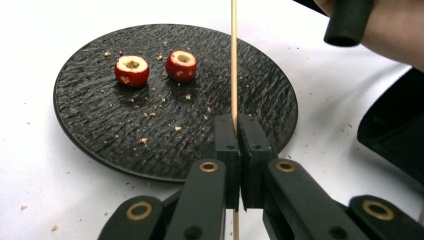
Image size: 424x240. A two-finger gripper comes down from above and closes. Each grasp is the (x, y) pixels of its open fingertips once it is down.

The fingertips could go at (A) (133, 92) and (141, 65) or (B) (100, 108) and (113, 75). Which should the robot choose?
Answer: A

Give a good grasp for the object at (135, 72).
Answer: [[114, 98], [150, 61]]

